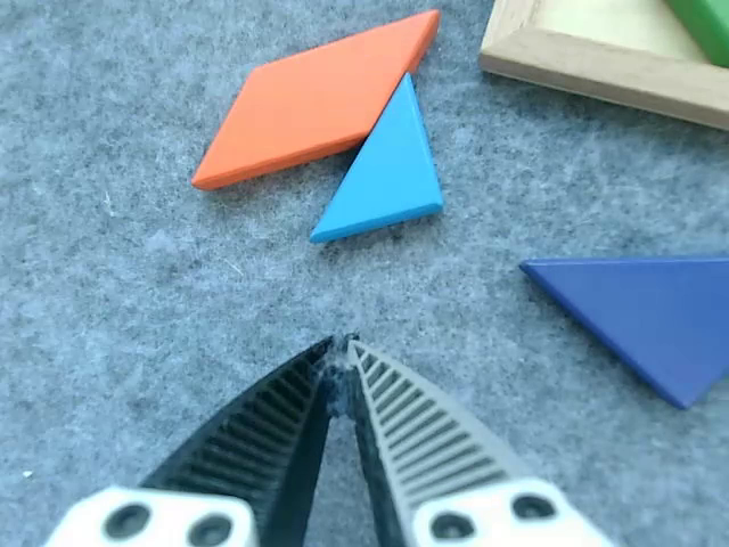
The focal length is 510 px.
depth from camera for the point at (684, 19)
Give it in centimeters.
It's about 12.0 centimeters away.
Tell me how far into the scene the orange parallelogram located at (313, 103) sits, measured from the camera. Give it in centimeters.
The orange parallelogram located at (313, 103) sits about 13.0 centimeters away.
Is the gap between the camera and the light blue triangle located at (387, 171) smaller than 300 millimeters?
yes
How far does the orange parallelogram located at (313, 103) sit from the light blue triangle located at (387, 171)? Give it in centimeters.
The distance is about 2.6 centimeters.
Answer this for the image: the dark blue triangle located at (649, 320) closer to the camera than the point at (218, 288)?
yes
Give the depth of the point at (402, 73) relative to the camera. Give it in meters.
Somewhere near 0.127 meters.
